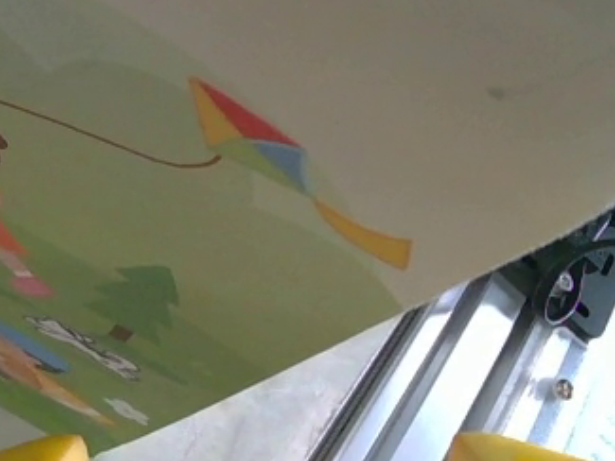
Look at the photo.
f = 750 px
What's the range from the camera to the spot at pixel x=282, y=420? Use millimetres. 300 mm
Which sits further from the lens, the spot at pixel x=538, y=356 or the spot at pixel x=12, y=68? the spot at pixel x=538, y=356
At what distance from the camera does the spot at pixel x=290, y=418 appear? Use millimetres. 302 mm
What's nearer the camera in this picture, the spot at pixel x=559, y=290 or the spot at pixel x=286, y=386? the spot at pixel x=286, y=386
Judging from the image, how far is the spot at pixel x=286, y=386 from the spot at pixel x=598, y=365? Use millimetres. 172 mm
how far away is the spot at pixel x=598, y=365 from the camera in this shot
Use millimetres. 382 mm
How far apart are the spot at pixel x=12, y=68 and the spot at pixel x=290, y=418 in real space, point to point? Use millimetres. 241 mm
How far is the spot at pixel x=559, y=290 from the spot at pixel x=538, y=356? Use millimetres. 34 mm
